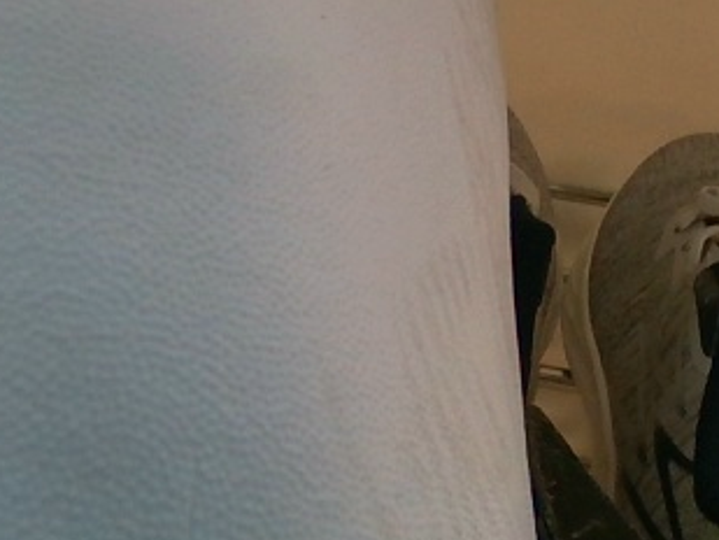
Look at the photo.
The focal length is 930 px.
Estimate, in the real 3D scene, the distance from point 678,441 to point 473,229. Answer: 0.234 meters
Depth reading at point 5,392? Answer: 0.060 meters
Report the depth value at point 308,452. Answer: 0.064 meters
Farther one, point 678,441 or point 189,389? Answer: point 678,441
